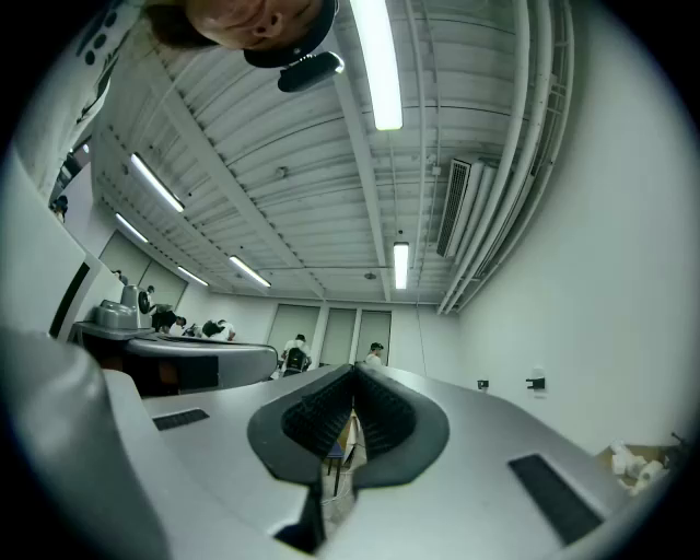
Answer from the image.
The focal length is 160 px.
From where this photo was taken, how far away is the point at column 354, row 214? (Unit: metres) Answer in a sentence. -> Relative to the camera, the point at column 354, row 214 sits at a depth of 2.177 m.
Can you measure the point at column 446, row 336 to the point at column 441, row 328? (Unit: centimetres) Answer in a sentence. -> The actual distance between the point at column 446, row 336 and the point at column 441, row 328 is close to 21.9 cm.
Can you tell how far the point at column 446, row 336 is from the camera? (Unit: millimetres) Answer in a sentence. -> Relative to the camera, the point at column 446, row 336 sits at a depth of 3458 mm.
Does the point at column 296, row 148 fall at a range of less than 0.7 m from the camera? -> no
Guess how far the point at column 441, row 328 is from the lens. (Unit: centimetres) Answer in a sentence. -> From the viewpoint of this photo, the point at column 441, row 328 is 358.4 cm away.
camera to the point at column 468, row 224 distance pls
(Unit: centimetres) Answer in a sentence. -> The camera sees the point at column 468, row 224 at a depth of 170.2 cm.
